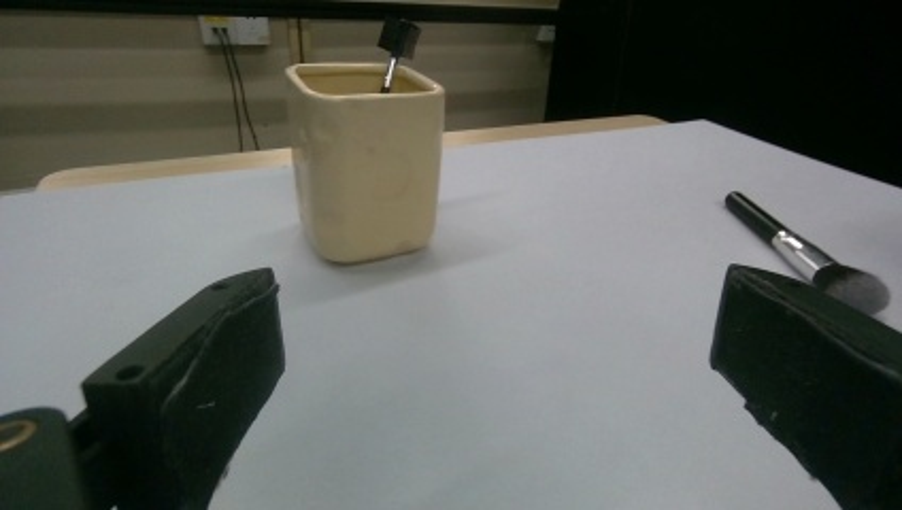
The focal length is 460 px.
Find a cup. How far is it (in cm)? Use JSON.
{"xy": [364, 160], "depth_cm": 25.8}
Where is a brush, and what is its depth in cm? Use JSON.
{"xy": [809, 256], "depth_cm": 33.0}
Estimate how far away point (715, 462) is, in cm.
19.9
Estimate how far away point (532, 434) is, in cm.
20.3
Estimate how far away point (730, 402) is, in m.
0.23
